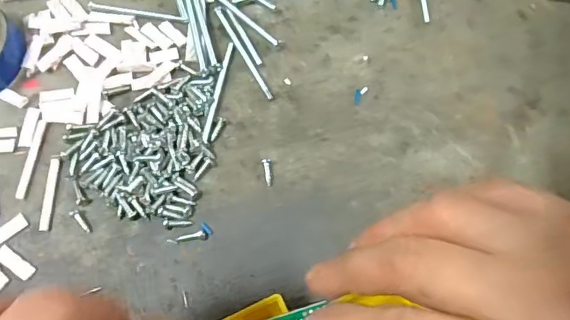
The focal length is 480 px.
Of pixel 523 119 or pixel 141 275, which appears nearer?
pixel 141 275

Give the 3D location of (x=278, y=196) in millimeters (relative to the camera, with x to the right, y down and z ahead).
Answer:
(-4, 19, 240)

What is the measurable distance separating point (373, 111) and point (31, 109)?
0.180 meters

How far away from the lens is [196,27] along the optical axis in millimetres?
261

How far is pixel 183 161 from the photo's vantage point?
0.240 metres

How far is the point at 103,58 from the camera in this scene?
10.20 inches

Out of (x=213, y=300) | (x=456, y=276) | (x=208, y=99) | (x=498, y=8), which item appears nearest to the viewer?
(x=456, y=276)

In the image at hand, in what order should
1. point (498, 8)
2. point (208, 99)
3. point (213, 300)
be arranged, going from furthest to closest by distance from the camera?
point (498, 8) → point (208, 99) → point (213, 300)

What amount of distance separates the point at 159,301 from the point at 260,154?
0.286ft

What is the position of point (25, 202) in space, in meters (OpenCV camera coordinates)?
(-0.130, 0.021, 0.233)

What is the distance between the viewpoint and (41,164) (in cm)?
23.9

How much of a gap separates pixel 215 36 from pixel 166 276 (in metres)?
0.133

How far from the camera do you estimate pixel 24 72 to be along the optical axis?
0.828 ft

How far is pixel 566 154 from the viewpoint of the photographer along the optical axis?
251mm

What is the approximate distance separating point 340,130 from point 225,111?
62 mm

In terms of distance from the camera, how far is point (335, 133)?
0.252 metres

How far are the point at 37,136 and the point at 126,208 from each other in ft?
0.207

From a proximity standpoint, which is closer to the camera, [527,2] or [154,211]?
[154,211]

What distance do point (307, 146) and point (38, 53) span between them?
6.11 inches

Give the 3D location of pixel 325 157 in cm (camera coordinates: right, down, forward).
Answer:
(2.1, -0.1, 24.8)

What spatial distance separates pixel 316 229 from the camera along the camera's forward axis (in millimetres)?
235

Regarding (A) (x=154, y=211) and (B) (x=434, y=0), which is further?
(B) (x=434, y=0)

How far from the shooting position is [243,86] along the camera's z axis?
0.847ft
